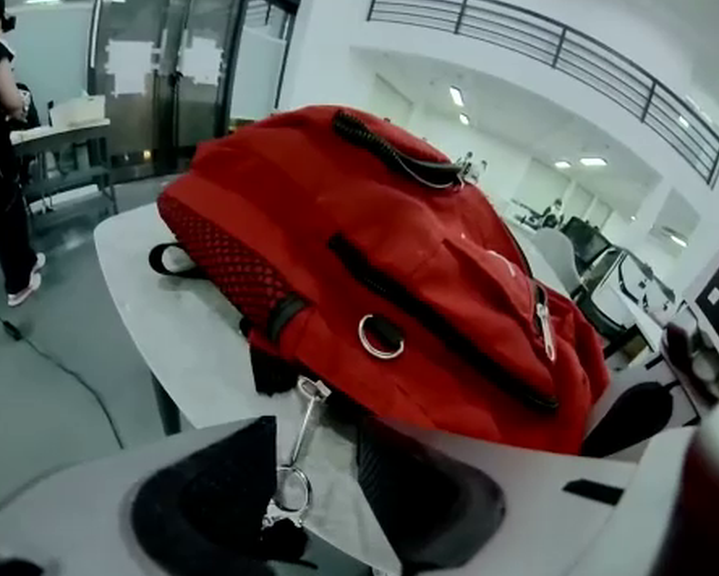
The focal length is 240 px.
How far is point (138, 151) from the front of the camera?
1777mm

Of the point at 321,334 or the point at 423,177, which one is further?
the point at 423,177

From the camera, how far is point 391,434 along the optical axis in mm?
76

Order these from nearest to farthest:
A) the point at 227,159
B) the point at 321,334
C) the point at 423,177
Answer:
the point at 321,334 → the point at 227,159 → the point at 423,177

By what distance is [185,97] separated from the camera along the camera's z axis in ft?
6.276

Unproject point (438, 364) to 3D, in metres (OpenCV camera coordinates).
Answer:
(0.051, 0.048, 0.152)

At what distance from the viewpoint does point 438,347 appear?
0.154 metres

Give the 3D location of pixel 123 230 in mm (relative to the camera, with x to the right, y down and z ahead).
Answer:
(-240, -64, 182)

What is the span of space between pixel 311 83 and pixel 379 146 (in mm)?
4098

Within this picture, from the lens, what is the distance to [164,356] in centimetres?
11.4

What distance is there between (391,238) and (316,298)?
5.5 centimetres

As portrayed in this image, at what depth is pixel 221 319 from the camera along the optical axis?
0.149 meters

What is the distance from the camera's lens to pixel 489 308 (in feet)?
0.498

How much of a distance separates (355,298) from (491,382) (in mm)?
105

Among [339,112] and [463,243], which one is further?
[463,243]

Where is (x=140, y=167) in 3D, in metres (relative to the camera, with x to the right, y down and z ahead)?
(-2.304, -1.370, 1.878)

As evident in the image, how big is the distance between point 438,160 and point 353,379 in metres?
0.177

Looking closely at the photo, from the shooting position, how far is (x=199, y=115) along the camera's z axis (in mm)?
2187

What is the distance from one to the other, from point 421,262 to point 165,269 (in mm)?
182

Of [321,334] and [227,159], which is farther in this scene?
[227,159]

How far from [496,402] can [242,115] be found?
385.7cm

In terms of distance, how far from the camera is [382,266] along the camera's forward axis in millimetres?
141

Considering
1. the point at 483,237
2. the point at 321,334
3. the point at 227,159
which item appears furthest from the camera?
the point at 483,237
